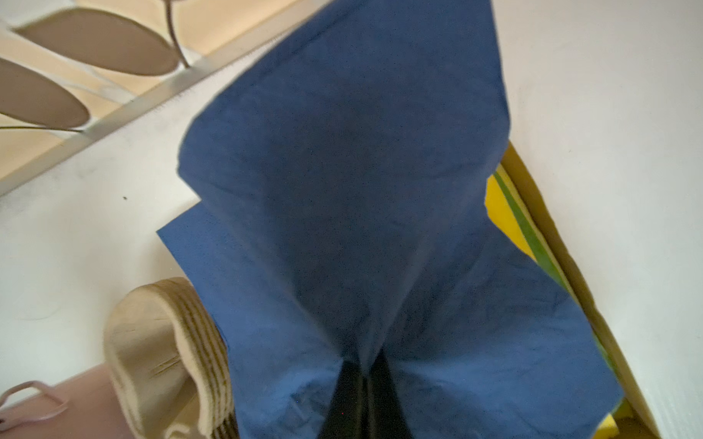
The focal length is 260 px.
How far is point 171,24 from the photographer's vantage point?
0.238 meters

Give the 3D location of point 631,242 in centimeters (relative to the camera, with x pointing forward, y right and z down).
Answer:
(16.8, 19.3, 1.5)

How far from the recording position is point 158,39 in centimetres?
24.7

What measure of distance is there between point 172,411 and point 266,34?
1.030ft

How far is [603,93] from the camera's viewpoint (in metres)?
0.172

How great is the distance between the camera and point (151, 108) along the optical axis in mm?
281

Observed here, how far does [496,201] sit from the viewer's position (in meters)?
0.152

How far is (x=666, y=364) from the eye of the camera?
163 millimetres

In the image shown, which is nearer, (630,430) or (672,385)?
(630,430)

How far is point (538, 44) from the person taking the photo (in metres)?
0.183

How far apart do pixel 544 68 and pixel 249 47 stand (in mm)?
261

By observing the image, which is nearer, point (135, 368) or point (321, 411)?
point (321, 411)

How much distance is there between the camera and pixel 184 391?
0.220 metres

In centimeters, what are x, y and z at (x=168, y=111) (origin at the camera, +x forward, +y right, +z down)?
(26.9, -18.4, -10.3)

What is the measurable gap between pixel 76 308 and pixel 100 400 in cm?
13.4

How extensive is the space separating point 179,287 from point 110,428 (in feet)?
0.400

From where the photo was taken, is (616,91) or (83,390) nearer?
(616,91)
